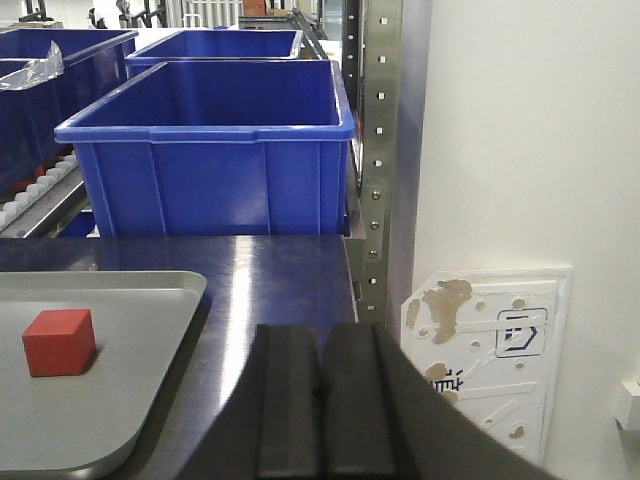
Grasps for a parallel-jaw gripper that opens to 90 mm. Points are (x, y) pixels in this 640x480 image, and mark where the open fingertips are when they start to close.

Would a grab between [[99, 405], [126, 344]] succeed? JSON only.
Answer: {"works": false, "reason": "misses"}

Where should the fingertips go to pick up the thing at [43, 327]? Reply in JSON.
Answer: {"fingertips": [[22, 355], [103, 351]]}

